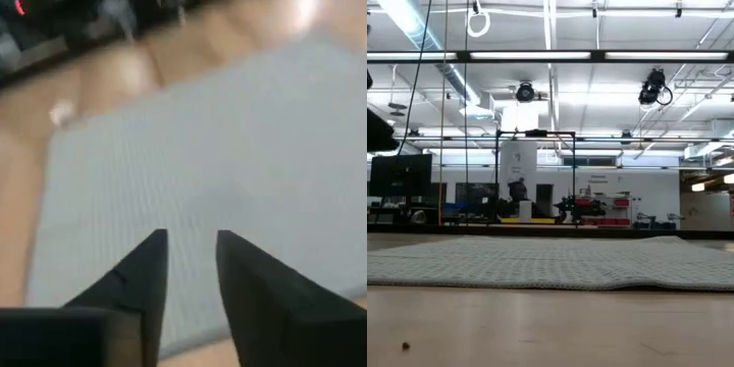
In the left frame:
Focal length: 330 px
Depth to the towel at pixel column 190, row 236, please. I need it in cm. Roughly 26 cm from the viewpoint.
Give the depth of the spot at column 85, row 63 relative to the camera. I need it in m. 0.65 m.
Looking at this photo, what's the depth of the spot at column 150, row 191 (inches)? Roughly 12 in.
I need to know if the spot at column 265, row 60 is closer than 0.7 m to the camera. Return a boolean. true
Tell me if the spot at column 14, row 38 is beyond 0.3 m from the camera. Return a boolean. true
